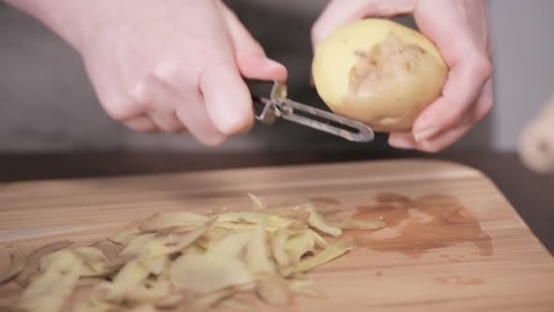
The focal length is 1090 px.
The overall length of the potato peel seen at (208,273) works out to 5 centimeters.
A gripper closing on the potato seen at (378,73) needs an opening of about 7 centimeters.
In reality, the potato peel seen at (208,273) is 2 centimeters wide.
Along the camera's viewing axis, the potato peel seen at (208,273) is 64 centimeters out.
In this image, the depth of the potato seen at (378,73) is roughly 68 centimeters.
